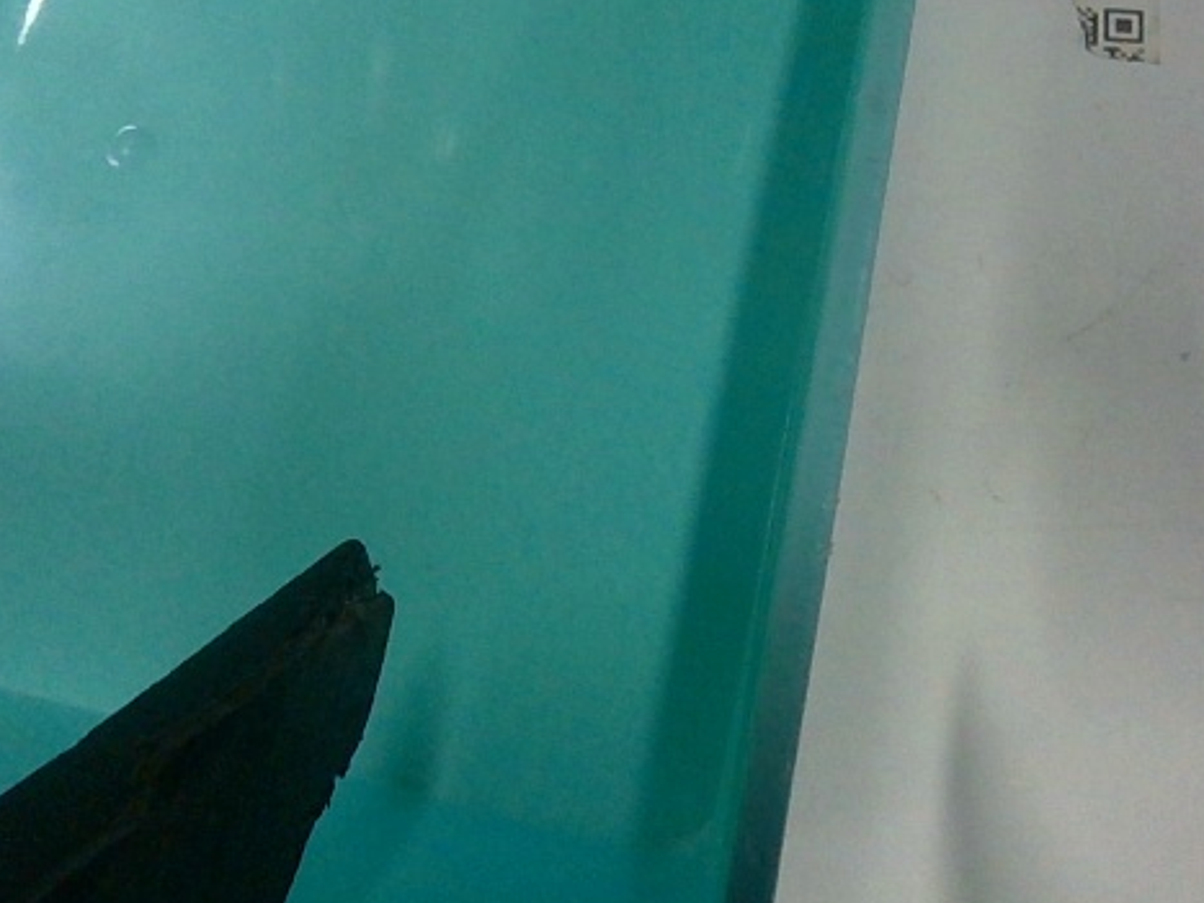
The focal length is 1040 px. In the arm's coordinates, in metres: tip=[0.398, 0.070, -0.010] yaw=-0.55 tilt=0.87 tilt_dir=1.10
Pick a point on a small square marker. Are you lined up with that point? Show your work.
Small square marker: pixel (1122, 27)
Where the gripper would land if lowered vertically: (809, 636)
Gap right in the image ~ 0.065 m
Gap up in the image ~ 0.121 m
Image right, in the arm's axes = (cos(yaw), sin(yaw)) = (cos(-0.55), sin(-0.55)) = (0.853, -0.523)
Image up, in the arm's axes = (-sin(yaw), cos(yaw)) = (0.523, 0.853)
Move = gap right * image right + gap up * image up = 0.065 * (0.853, -0.523) + 0.121 * (0.523, 0.853) = (0.119, 0.069) m
Goal = tip + move = (0.398, 0.070) + (0.119, 0.069) = (0.517, 0.139) m
Length of the move = sqrt(0.119**2 + 0.069**2) = 0.138 m
Lined up (within 0.02 m)? 0.138 >= 0.02, so no
